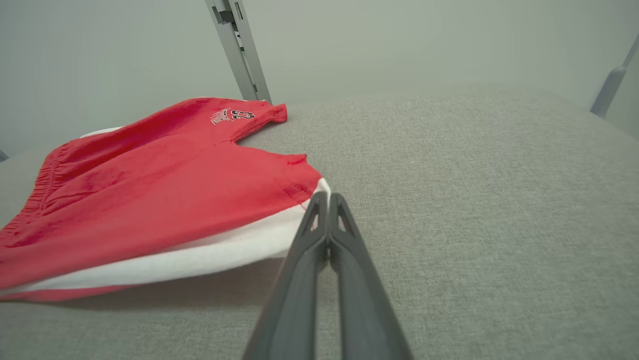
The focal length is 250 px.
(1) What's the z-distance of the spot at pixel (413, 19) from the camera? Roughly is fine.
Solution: It's about 0.56 m away.
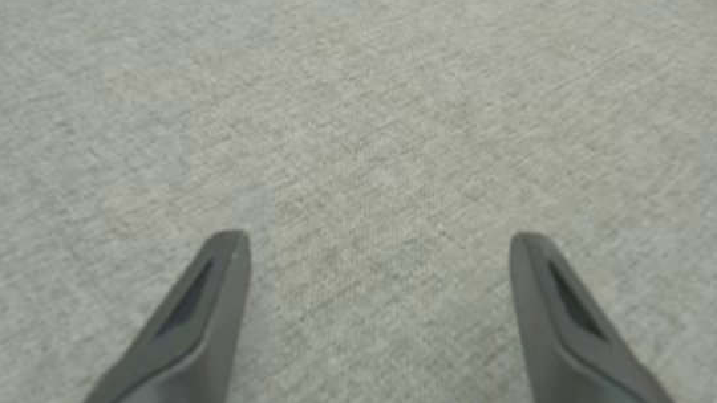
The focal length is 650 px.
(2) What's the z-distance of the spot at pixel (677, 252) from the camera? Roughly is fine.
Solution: It's about 0.12 m away.
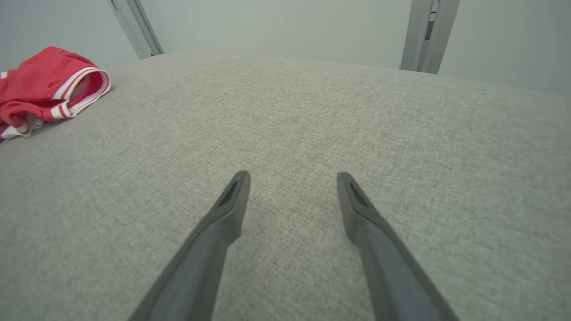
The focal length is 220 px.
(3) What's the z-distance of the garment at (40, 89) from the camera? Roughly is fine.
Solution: It's about 0.25 m away.
